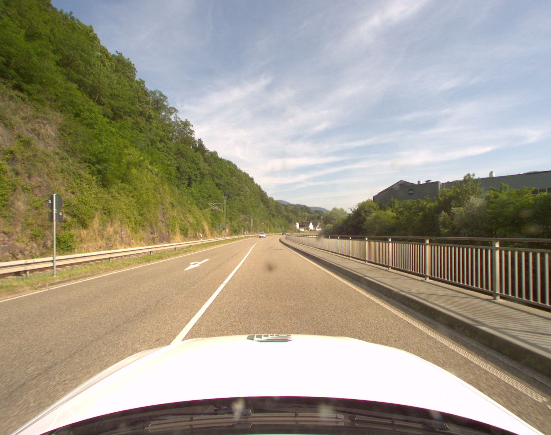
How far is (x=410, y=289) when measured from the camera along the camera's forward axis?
6.23 metres

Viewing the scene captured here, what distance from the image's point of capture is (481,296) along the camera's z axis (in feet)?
18.3

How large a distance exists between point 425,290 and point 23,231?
21.1 metres

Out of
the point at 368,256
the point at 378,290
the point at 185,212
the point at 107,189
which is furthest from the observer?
the point at 185,212

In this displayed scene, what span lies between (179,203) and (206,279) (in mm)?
50441

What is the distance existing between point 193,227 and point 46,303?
5217 cm

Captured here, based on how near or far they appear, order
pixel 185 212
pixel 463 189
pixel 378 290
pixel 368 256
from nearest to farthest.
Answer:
pixel 378 290 → pixel 368 256 → pixel 463 189 → pixel 185 212

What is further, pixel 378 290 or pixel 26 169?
pixel 26 169

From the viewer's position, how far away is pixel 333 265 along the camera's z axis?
38.6ft

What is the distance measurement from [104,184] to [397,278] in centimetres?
2891

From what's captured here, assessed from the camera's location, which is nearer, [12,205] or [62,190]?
[12,205]

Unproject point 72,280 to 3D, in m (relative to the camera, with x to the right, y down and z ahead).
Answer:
(-6.76, 2.07, 8.65)

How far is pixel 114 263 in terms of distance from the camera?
11386 mm

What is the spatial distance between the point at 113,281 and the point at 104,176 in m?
22.1

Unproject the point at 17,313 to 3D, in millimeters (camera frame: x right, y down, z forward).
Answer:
(-4998, 1844, 4957)

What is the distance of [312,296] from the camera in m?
6.30

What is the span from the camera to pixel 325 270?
11.0m

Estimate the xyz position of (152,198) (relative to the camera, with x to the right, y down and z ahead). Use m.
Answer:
(-18.04, -2.71, 39.17)

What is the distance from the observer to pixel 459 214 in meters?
35.2

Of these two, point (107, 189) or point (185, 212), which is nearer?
point (107, 189)

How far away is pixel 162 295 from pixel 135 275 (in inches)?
156

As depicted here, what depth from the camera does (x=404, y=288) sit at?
21.1 feet

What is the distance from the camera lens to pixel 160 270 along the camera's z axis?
10.9 m
